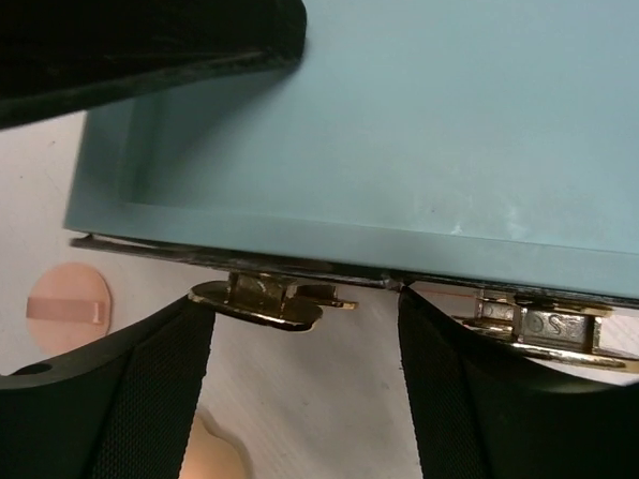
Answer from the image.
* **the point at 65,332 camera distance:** 10.0 inches
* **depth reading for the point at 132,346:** 3.5 inches
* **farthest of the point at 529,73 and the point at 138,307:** the point at 138,307
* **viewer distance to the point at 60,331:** 10.0 inches
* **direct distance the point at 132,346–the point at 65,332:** 8.0 inches
